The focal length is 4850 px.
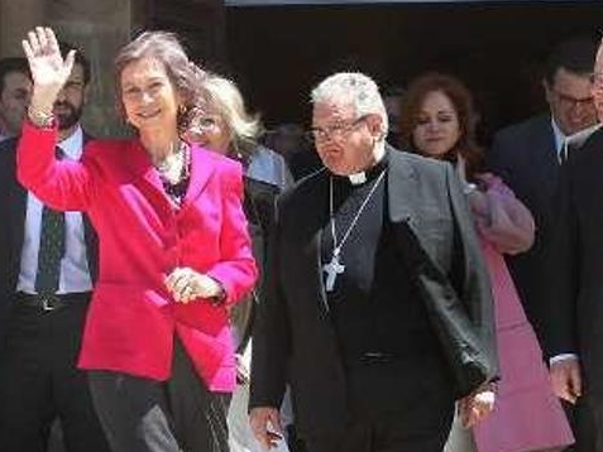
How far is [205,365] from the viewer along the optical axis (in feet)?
42.0

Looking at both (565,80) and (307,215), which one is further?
(565,80)

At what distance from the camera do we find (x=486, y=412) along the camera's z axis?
43.0ft

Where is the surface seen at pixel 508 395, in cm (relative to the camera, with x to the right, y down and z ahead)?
(64, 52, 1495)

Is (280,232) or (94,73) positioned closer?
(280,232)

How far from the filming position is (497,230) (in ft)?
48.4

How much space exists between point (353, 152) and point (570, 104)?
8.93 feet

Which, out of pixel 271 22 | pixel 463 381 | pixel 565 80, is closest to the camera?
pixel 463 381

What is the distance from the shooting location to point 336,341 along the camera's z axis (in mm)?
12946

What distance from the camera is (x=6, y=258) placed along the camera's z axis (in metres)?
15.8

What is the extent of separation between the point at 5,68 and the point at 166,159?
356 centimetres

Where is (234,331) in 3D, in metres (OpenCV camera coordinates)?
(-0.21, 0.33, 14.99)

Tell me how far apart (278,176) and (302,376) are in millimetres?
3100

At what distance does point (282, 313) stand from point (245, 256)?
0.20 metres

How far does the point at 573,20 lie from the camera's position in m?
23.8

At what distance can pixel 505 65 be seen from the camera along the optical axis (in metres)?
23.7

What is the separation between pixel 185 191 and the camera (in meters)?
13.0

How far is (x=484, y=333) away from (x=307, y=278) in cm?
50

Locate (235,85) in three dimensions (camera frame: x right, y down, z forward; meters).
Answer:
(-0.24, -0.51, 17.55)

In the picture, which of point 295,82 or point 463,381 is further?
point 295,82

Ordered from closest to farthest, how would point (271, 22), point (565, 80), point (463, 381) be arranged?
point (463, 381)
point (565, 80)
point (271, 22)

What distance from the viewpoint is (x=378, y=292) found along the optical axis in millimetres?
12937

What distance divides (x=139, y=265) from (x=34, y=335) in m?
2.94
